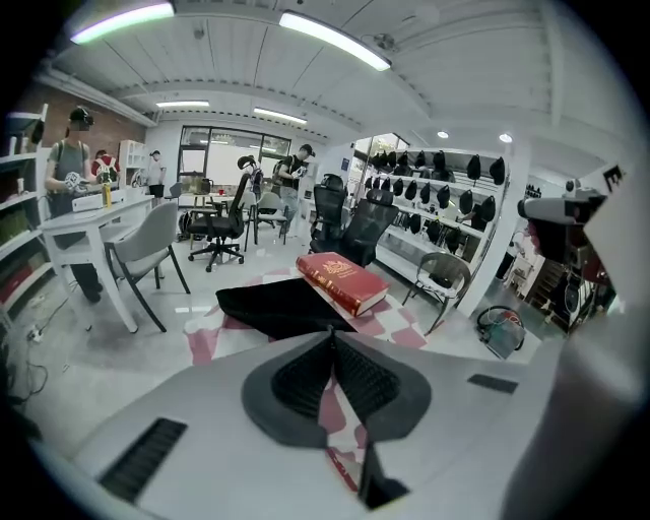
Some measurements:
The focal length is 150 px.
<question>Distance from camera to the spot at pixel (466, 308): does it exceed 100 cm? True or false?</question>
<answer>True</answer>
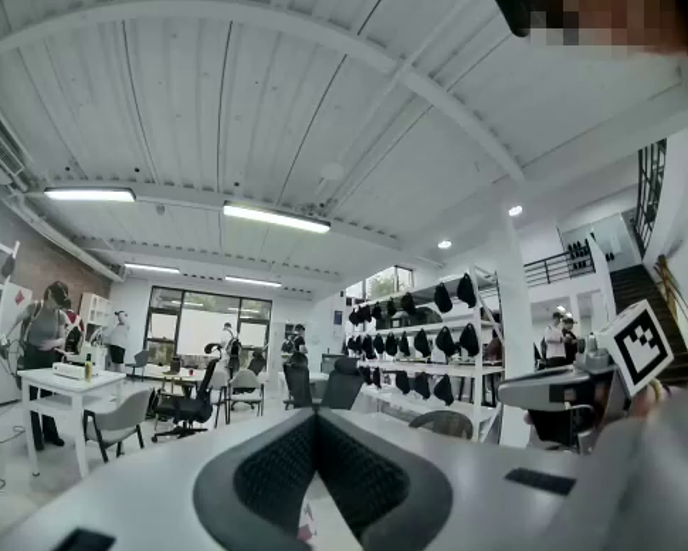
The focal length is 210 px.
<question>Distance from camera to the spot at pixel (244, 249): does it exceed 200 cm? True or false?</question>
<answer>True</answer>
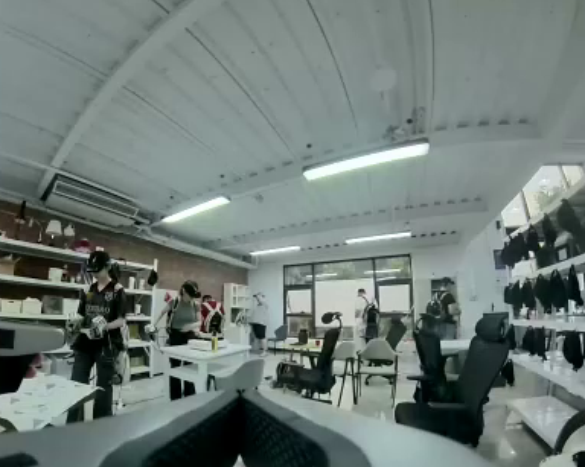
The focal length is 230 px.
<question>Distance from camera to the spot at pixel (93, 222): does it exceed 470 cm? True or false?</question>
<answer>False</answer>
